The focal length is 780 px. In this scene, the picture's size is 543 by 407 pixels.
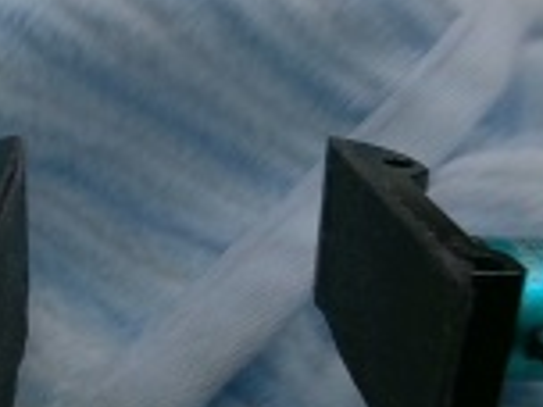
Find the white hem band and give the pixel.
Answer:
[269, 305]

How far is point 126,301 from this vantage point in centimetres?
15.0

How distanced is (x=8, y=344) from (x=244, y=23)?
111 millimetres

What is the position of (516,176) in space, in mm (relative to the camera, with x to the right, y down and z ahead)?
(51, -6, 183)

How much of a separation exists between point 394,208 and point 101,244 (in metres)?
0.084

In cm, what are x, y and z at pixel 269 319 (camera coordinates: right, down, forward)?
(-0.1, 2.1, 14.6)

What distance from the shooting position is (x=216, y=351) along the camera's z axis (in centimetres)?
13.8

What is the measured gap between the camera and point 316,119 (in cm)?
18.4

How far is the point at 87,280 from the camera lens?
0.152 metres

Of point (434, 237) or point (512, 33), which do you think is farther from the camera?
point (512, 33)

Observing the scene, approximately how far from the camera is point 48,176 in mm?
159

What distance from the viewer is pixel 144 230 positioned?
163 mm

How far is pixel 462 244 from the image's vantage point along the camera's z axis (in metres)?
0.083

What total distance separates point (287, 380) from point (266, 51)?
78 mm

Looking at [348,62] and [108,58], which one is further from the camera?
[348,62]

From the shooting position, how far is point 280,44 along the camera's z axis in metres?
0.182

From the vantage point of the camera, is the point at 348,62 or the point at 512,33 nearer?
the point at 348,62
